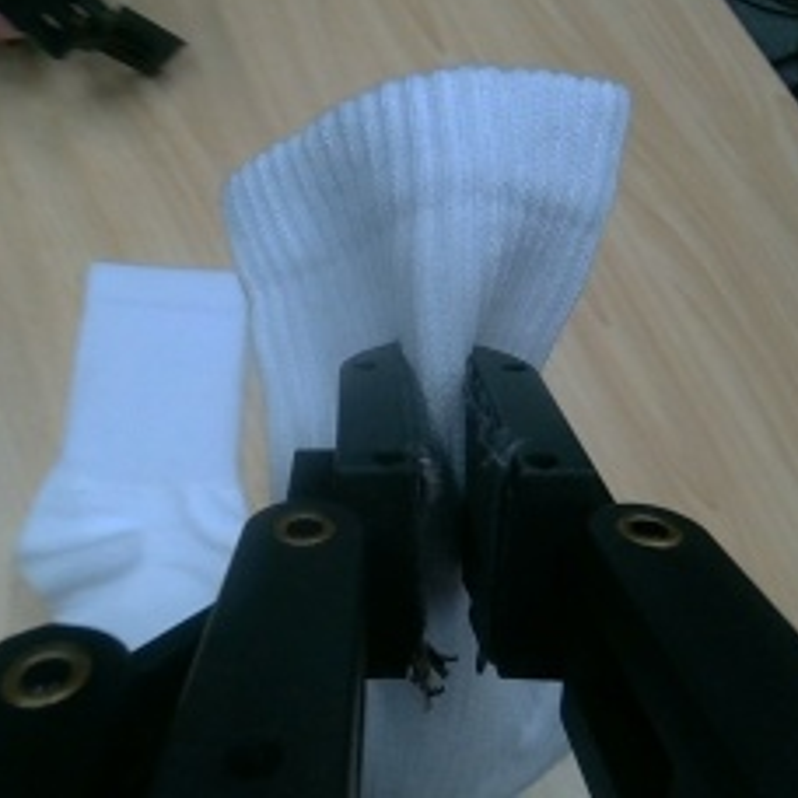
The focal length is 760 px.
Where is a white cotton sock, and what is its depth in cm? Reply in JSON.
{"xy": [138, 516], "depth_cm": 30.1}
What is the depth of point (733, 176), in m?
0.419
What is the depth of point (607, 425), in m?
0.351
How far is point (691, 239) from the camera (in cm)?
39.9
